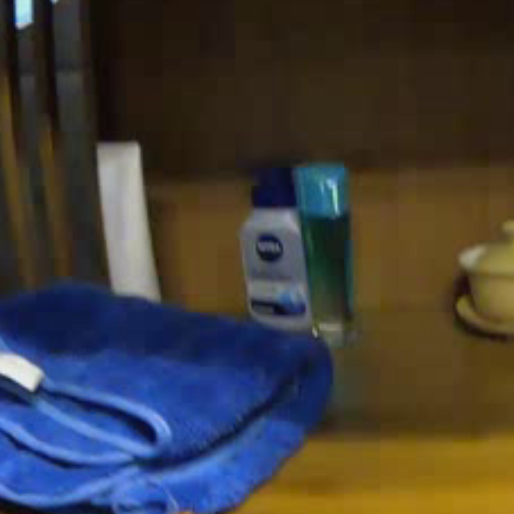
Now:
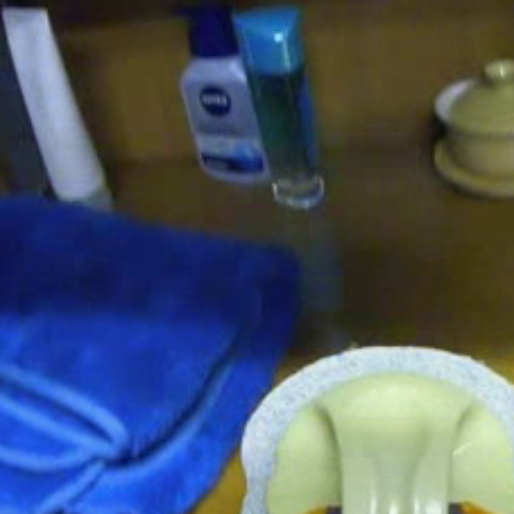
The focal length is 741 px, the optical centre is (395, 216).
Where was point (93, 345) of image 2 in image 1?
[149, 377]
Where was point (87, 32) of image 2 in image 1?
[163, 186]
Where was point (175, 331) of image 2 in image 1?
[224, 375]
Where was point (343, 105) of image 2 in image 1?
[379, 272]
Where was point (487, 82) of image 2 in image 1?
[503, 239]
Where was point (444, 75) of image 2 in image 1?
[467, 241]
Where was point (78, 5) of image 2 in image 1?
[160, 157]
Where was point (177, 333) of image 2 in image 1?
[226, 377]
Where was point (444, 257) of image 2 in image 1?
[463, 372]
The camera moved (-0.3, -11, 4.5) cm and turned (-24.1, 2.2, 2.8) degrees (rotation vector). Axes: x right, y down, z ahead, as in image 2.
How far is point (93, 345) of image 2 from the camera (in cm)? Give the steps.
Same point in image 1: (149, 377)
Lens distortion: too large to triangulate
Depth ≈ 28.4 cm
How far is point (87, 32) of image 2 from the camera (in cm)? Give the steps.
Same point in image 1: (163, 186)
Lens distortion: too large to triangulate
Depth ≈ 48.8 cm
